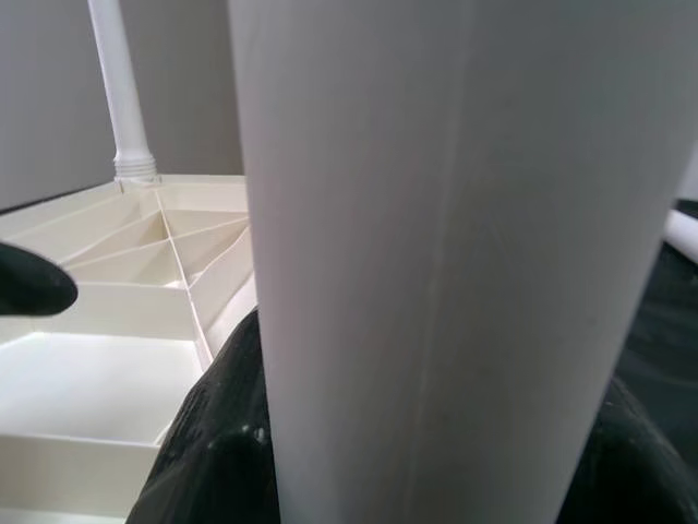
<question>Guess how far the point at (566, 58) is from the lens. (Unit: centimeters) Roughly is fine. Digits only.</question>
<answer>4</answer>
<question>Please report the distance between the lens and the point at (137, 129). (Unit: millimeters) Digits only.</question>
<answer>546</answer>
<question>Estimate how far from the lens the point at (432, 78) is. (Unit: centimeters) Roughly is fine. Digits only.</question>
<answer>4</answer>
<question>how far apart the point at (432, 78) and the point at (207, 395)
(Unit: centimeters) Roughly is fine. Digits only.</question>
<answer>5</answer>
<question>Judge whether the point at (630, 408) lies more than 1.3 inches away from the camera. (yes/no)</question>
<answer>yes</answer>
